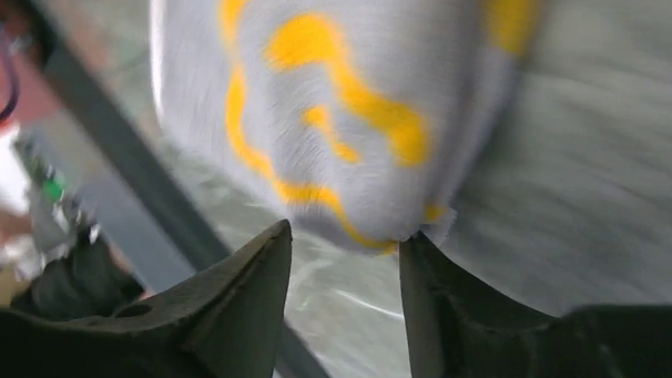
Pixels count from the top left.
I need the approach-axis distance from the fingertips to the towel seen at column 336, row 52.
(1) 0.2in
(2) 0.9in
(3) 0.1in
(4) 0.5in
2

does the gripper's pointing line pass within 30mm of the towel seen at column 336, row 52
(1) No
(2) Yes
1

